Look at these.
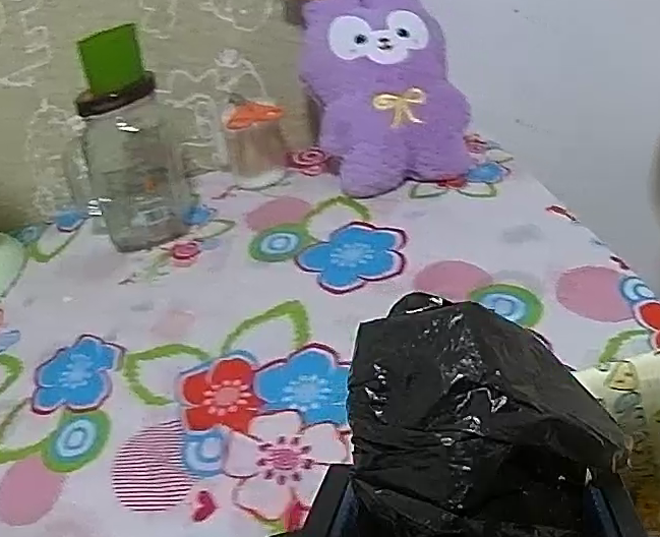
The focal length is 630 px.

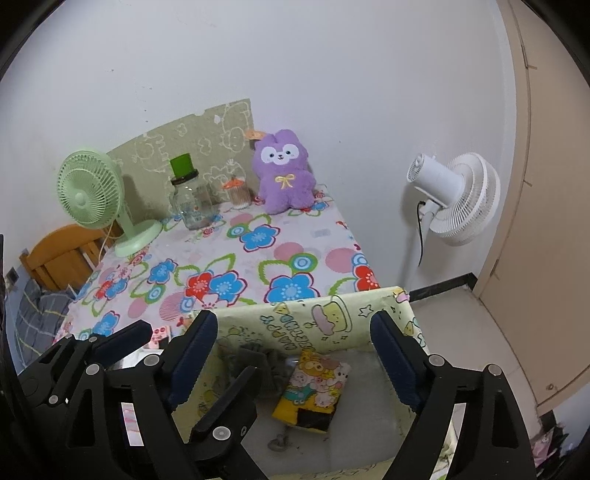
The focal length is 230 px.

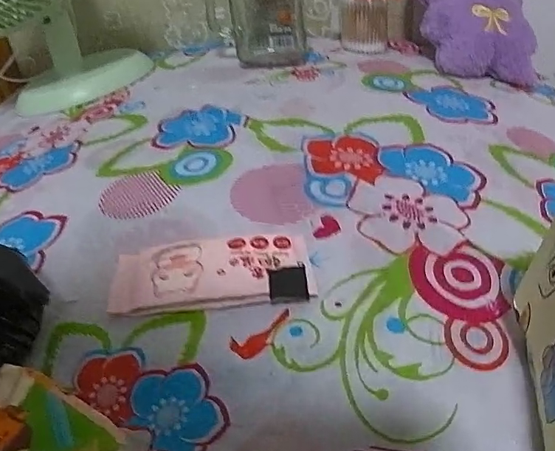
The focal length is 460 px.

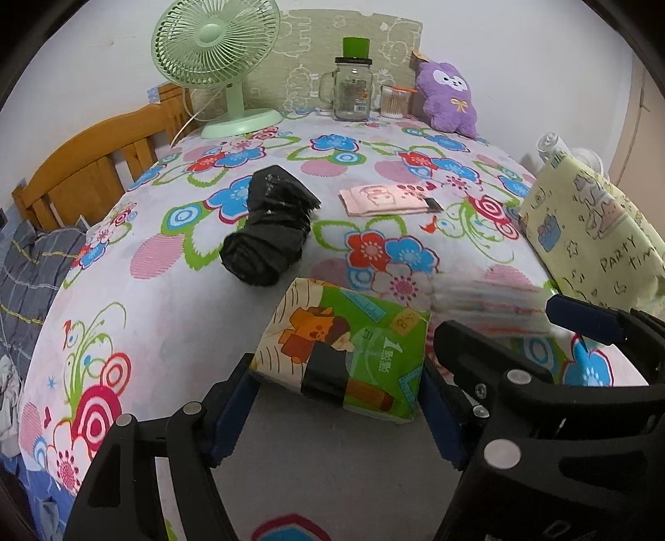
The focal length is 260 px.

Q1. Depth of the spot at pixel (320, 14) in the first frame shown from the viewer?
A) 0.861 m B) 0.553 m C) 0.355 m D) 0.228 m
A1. B) 0.553 m

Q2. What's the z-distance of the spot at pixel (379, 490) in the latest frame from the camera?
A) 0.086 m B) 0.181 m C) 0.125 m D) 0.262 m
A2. A) 0.086 m

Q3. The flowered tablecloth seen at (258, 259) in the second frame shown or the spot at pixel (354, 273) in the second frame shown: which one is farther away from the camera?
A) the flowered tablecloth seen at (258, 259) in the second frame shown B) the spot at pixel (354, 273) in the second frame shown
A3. A) the flowered tablecloth seen at (258, 259) in the second frame shown

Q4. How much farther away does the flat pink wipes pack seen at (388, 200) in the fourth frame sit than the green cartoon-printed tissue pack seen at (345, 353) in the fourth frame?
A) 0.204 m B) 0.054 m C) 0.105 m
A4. C) 0.105 m

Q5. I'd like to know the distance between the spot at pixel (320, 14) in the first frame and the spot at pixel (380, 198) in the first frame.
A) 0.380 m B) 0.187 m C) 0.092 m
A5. B) 0.187 m

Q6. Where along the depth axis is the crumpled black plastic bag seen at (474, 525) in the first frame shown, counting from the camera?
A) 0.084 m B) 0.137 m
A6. A) 0.084 m

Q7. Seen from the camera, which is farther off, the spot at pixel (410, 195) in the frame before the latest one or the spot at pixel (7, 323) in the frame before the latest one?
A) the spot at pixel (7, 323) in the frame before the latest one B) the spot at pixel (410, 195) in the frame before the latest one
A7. B) the spot at pixel (410, 195) in the frame before the latest one

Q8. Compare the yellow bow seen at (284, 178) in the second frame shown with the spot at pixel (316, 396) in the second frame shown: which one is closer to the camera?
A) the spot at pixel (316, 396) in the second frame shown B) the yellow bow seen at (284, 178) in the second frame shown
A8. A) the spot at pixel (316, 396) in the second frame shown

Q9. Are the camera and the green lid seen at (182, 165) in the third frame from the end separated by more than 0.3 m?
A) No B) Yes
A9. B) Yes

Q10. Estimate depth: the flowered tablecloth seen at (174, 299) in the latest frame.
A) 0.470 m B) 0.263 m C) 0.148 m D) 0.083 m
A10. C) 0.148 m

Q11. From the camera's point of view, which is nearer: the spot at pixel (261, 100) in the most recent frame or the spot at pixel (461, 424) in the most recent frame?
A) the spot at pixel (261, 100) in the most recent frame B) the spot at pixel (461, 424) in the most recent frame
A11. B) the spot at pixel (461, 424) in the most recent frame

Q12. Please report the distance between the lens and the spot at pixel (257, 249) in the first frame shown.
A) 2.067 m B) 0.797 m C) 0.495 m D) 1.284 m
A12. C) 0.495 m

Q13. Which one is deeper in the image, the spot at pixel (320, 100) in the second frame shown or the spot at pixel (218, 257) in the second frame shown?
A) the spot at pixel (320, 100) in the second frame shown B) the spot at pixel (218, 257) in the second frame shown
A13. A) the spot at pixel (320, 100) in the second frame shown

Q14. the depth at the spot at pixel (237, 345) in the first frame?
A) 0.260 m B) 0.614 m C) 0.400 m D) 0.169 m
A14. C) 0.400 m

